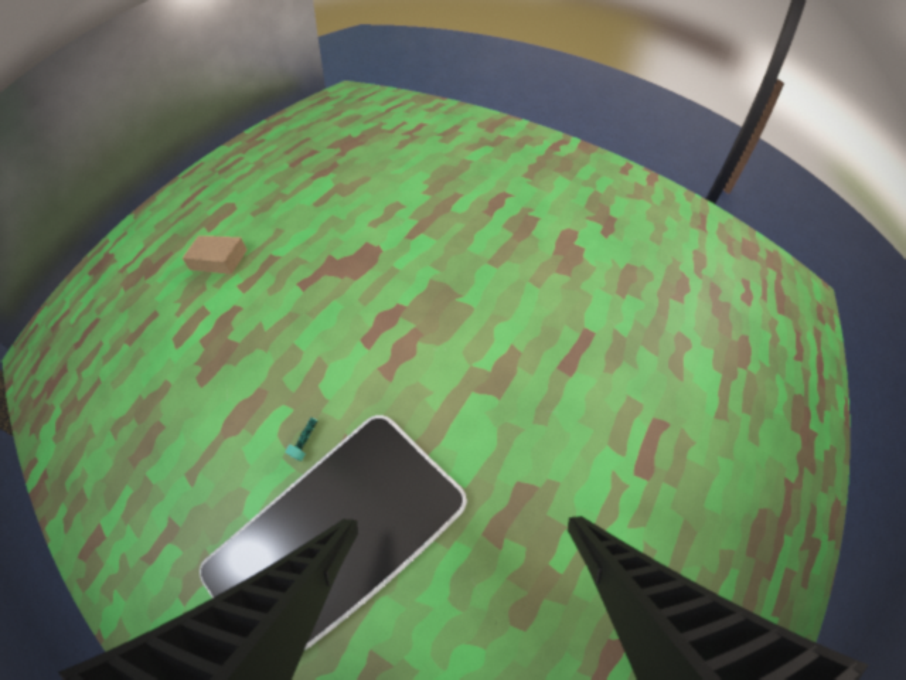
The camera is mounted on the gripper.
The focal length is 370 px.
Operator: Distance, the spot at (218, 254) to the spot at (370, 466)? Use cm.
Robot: 22.6 centimetres
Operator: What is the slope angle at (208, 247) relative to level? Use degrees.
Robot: 0°
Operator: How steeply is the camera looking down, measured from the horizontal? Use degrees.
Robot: 58°
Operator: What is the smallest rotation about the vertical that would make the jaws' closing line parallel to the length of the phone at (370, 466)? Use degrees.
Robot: 46°
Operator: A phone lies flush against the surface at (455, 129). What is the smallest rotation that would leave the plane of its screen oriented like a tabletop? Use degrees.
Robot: 0°
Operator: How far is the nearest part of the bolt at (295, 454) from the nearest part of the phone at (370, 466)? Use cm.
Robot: 0.8 centimetres
